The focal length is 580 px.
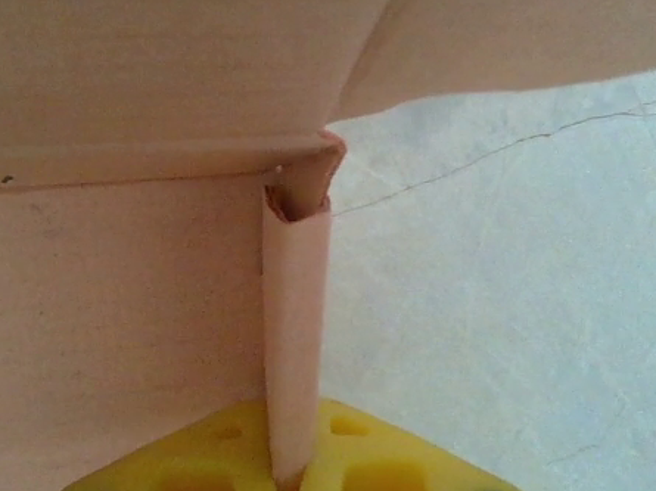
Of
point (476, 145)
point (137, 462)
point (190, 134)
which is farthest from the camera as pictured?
point (476, 145)

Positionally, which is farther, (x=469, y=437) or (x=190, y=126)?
(x=469, y=437)

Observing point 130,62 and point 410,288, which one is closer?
point 130,62

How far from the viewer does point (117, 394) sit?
102mm

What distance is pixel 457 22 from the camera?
0.327 feet

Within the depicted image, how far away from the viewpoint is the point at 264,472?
70mm

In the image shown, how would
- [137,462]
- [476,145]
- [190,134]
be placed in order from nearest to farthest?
[137,462], [190,134], [476,145]

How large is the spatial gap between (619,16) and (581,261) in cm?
4.9

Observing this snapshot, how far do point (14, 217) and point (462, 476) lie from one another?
76mm

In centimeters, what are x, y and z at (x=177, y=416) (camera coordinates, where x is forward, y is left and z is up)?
(10.6, 2.8, -3.1)

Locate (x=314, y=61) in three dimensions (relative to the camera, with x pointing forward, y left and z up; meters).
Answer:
(0.092, 0.002, 0.030)

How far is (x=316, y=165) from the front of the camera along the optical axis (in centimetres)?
9.8

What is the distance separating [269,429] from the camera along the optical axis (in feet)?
0.264

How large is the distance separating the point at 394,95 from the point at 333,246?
30 mm

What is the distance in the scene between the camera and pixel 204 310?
0.339 ft

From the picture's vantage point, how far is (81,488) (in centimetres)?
6.5

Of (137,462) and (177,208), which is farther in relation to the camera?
(177,208)

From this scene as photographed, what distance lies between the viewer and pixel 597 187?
0.123 m

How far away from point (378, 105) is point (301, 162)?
0.74 inches

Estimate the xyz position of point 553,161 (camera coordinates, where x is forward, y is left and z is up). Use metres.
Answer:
(0.119, -0.045, 0.017)

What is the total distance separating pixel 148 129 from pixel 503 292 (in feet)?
0.252

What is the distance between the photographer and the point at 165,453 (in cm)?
7.3
